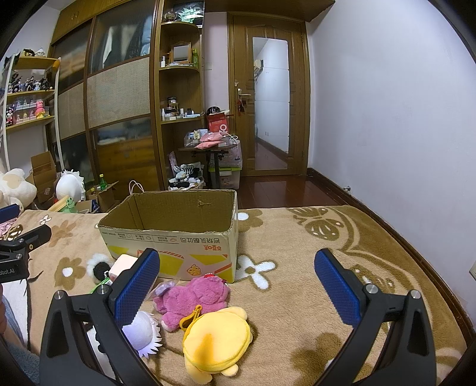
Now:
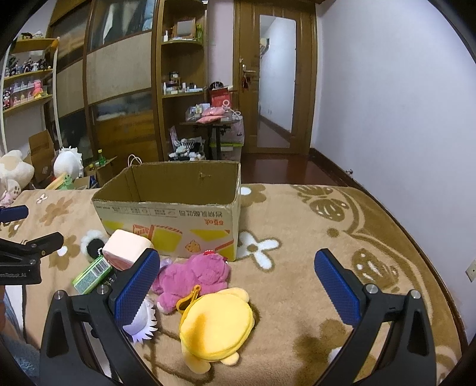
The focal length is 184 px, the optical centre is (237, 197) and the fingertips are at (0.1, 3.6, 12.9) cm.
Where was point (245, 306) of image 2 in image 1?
[243, 323]
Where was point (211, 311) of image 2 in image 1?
[212, 328]
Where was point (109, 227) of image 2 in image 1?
[114, 252]
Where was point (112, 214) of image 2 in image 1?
[117, 240]
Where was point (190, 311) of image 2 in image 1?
[193, 328]
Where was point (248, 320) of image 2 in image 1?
[246, 335]
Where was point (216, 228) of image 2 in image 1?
[214, 253]
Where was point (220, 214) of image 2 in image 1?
[218, 240]
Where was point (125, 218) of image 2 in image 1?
[130, 244]
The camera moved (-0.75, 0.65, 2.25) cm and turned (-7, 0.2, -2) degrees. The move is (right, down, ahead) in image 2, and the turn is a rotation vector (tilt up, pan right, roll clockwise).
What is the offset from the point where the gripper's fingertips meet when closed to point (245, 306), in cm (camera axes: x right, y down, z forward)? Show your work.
Same point in image 1: (243, 323)
Lens distortion: too large to triangulate
Estimated depth ≈ 17.6 cm
Right of the camera ≈ 1.0 cm
Down from the camera ≈ 12.0 cm
Offset = (right, down, depth) - fingertips = (1.0, 12.0, 17.6) - (0.1, 3.6, 12.9) = (0.9, 8.4, 4.7) cm
Between the fingers? no
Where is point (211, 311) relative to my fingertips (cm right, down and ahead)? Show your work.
Same point in image 1: (212, 328)
Lens distortion: too large to triangulate
Estimated depth ≈ 17.0 cm
Right of the camera ≈ -2.7 cm
Down from the camera ≈ 12.4 cm
Offset = (right, down, depth) - fingertips = (-2.7, 12.4, 17.0) - (0.1, 3.6, 12.9) = (-2.8, 8.8, 4.1) cm
Between the fingers? no
